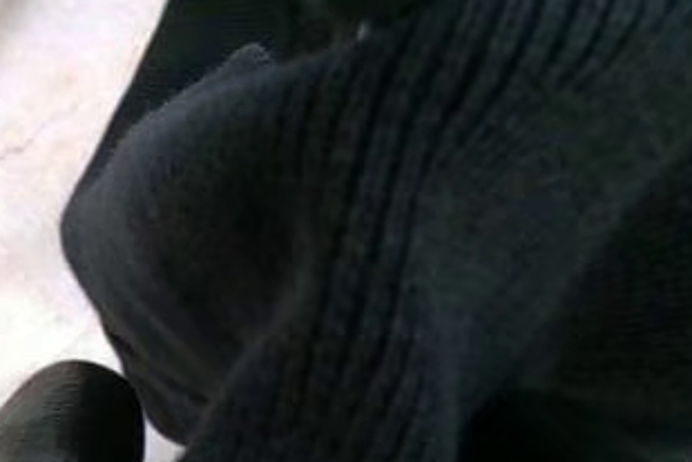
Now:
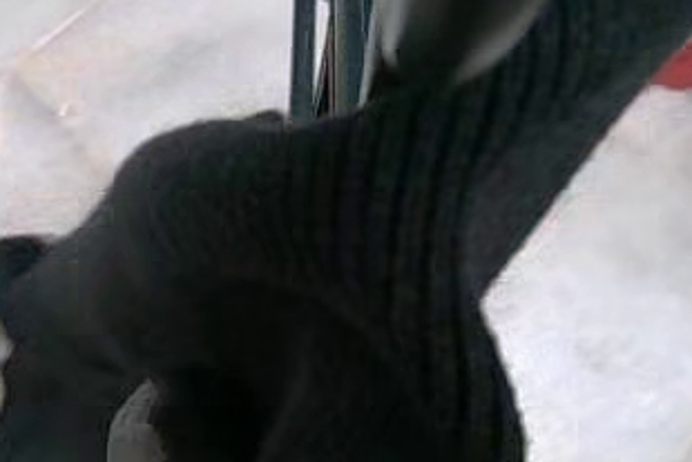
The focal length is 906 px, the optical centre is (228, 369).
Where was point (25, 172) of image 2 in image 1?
hidden
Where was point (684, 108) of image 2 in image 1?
out of view
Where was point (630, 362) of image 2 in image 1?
out of view
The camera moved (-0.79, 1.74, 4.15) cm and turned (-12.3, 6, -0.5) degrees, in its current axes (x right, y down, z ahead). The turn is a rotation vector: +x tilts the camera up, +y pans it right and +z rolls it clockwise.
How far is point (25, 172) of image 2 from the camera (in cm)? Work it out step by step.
Match in image 1: hidden, so can't triangulate
Depth ≈ 72.2 cm
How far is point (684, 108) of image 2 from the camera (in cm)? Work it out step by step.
Match in image 1: out of view, so can't triangulate
Depth ≈ 84.7 cm
